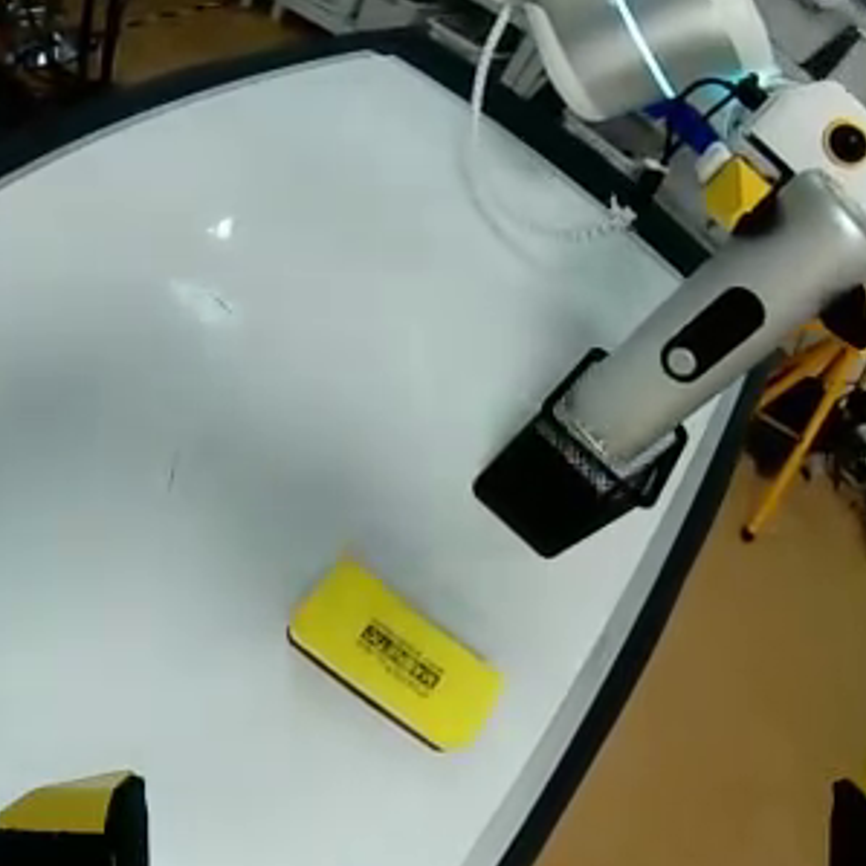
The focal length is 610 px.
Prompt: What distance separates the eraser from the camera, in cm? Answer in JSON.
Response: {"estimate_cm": 29.6}

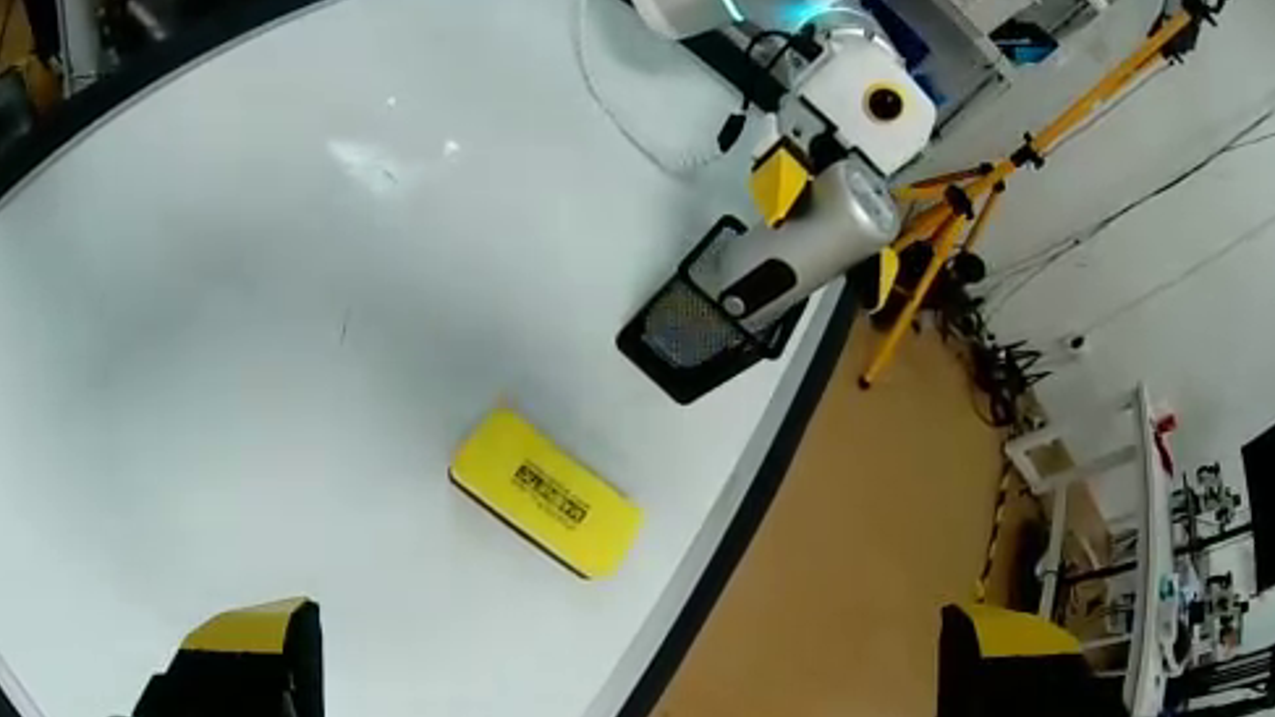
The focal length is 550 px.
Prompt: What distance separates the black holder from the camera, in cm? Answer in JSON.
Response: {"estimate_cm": 32.9}

